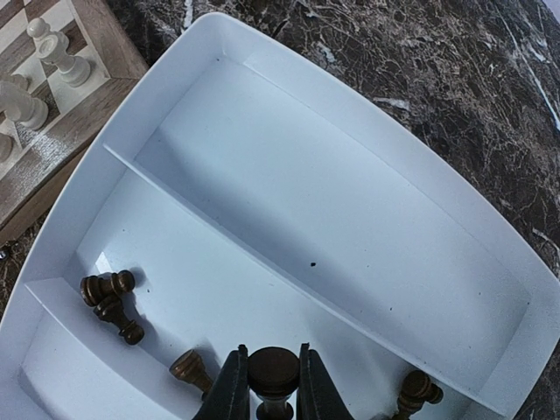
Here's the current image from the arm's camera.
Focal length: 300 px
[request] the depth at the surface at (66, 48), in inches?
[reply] Approximately 5.0 in.
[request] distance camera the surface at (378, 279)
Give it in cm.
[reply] Close to 14.4 cm.
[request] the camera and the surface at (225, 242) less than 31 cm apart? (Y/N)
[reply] Y.
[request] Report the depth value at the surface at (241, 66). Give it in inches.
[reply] It's about 5.9 in away.
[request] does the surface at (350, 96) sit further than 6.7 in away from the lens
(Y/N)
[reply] N.
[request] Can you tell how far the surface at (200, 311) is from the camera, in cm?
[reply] I'd estimate 14.0 cm.
